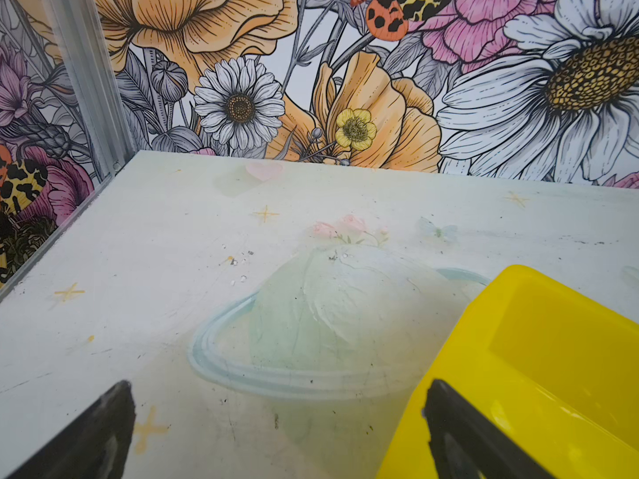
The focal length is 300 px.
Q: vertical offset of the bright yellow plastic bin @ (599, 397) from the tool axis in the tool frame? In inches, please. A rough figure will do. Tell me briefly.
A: Go 3 in down.
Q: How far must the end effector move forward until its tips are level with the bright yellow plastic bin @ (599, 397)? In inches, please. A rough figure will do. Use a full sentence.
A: To be level with the bright yellow plastic bin @ (599, 397), the gripper must still advance 2 in.
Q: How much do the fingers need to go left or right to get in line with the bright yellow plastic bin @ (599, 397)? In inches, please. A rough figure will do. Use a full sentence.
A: The arm's lateral step to align the jaws with the bright yellow plastic bin @ (599, 397) is 7 in right.
